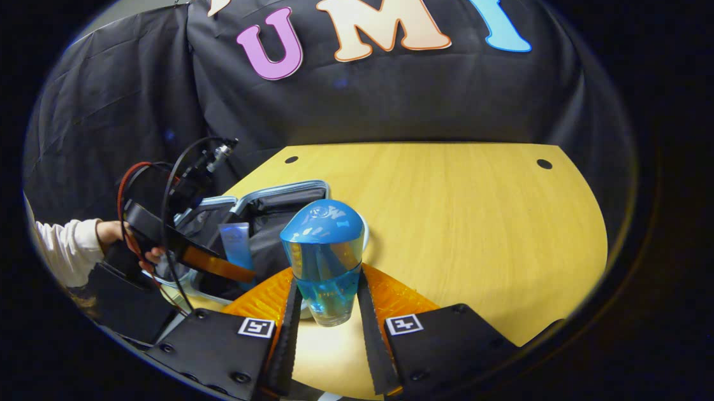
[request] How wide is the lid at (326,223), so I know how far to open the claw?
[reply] 3.6 centimeters
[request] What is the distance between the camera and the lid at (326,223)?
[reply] 9.5 centimeters
